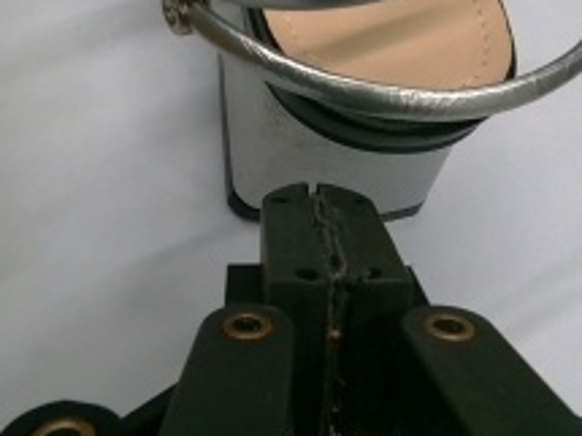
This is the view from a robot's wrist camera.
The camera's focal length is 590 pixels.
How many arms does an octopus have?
An octopus has eight arms.

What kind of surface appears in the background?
A plain, pale whitish surface

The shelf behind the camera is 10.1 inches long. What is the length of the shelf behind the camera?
10.1 inches

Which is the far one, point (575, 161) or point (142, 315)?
point (575, 161)

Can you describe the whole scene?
The back of a silver shoe with a chunky heel, a tan insole and a metallic strap stands on a plain pale surface. In the foreground, a black gripper with brass-coloured pivots points toward it with its jaws together.

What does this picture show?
A black robotic gripper with its jaws together is in front of a silver block-heeled shoe with a tan insole.

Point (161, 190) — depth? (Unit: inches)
5.7

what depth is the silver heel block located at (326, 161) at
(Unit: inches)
4.0

